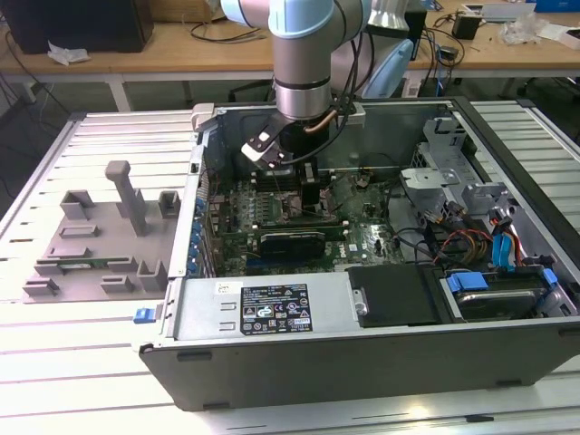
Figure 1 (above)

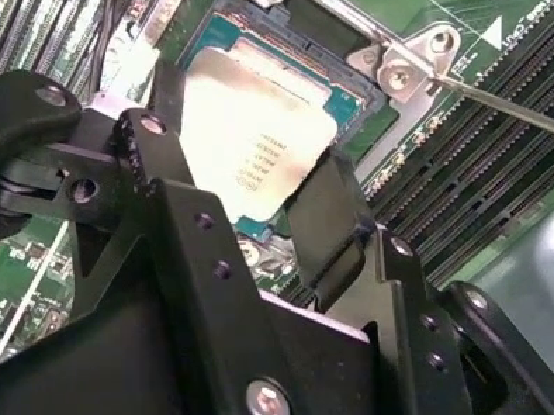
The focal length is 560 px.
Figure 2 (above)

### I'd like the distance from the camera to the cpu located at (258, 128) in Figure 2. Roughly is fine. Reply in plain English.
Around 146 millimetres.

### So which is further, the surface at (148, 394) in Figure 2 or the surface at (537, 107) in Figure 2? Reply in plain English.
It's the surface at (537, 107) in Figure 2.

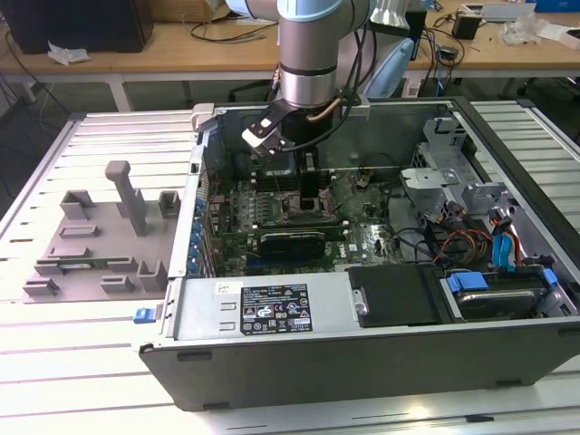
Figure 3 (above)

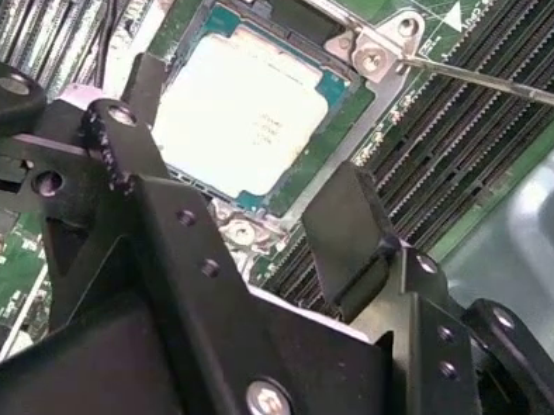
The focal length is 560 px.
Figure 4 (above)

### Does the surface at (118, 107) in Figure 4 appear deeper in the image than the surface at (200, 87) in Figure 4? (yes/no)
No

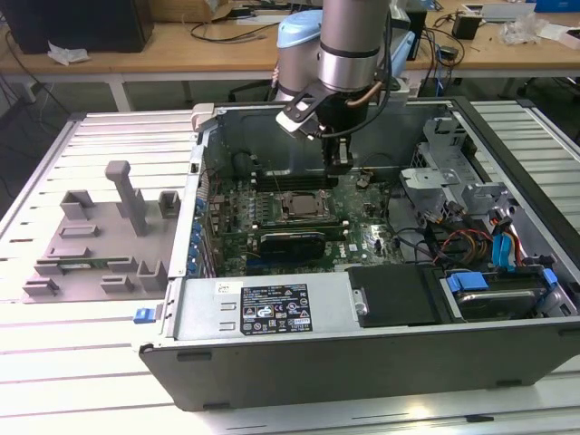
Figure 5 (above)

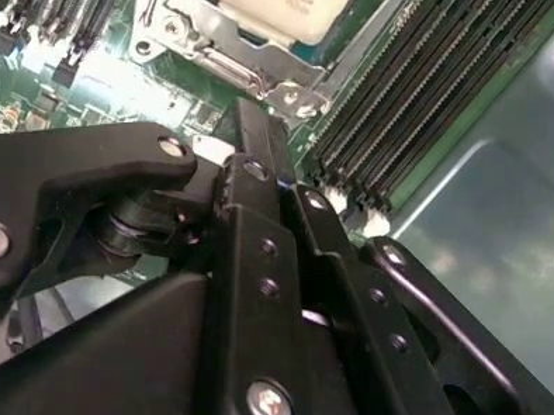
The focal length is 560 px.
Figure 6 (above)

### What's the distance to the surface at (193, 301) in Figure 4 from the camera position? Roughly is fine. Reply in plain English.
Looks like 72 millimetres.

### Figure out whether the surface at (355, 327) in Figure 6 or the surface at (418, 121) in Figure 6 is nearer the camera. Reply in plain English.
That's the surface at (355, 327) in Figure 6.

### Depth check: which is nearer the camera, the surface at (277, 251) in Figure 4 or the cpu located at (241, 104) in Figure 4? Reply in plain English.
The cpu located at (241, 104) in Figure 4 is closer to the camera.

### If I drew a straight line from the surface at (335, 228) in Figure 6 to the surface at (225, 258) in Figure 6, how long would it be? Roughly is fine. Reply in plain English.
Straight line: 42 millimetres.

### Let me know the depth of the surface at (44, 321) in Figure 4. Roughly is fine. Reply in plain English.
That's 210 millimetres.

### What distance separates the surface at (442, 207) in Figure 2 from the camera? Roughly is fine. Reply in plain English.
That's 172 millimetres.

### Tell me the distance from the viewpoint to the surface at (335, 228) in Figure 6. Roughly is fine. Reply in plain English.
Depth: 127 millimetres.

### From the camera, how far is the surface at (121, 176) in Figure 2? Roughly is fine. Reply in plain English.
Roughly 105 millimetres.

